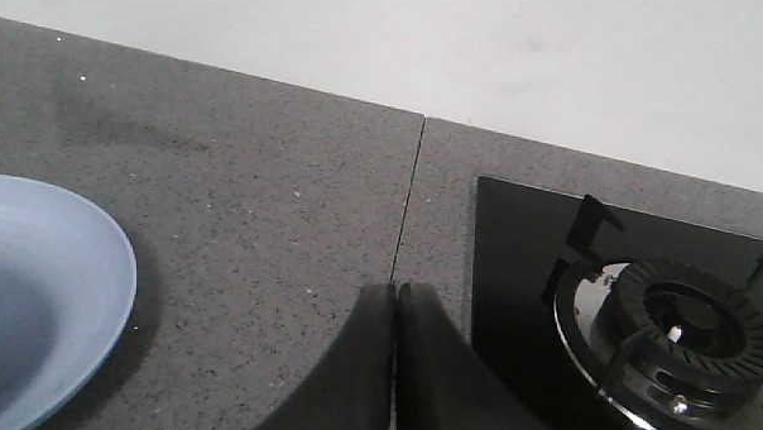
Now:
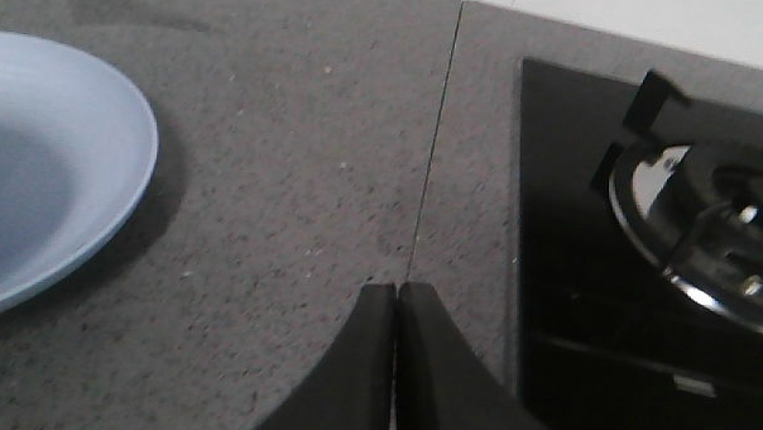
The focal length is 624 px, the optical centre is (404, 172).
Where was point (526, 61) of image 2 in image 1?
[480, 179]
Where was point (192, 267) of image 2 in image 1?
[162, 404]
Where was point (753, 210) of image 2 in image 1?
[679, 330]
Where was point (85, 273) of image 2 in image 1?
[63, 413]
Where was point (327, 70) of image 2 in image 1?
[297, 194]
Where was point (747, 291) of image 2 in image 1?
[676, 409]
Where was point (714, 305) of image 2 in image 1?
[646, 425]
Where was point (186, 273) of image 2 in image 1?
[156, 411]
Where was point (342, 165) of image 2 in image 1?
[308, 291]
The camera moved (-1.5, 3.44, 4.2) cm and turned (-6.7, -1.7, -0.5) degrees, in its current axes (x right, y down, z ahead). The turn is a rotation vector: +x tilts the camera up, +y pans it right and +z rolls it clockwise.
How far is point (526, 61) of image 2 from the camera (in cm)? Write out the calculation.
In image 1: (480, 179)
Lens distortion: small
With the camera's turn undone = (480, 179) rotated by (6.7, 1.7, 0.5) degrees = (500, 106)
Parallax in y = 106 - 61 = 45 px
Pixels from centre = 106 - 172 = -66 px
Depth = (focal length * move down - pixels from centre * move ahead) / parallax = (624 * 3.44 - (-66) * 4.2) / 45 = (2146.56 - (-277.2)) / 45 = 2423.76 / 45 = 53.9 cm
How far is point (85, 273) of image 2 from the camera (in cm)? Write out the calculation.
In image 1: (63, 413)
Lens distortion: small
With the camera's turn undone = (63, 413) rotated by (6.7, 1.7, 0.5) degrees = (97, 327)
Parallax in y = 327 - 273 = 54 px
Pixels from centre = 327 - 172 = 155 px
Depth = (focal length * move down - pixels from centre * move ahead) / parallax = (624 * 3.44 - 155 * 4.2) / 54 = (2146.56 - 651) / 54 = 1495.56 / 54 = 27.7 cm
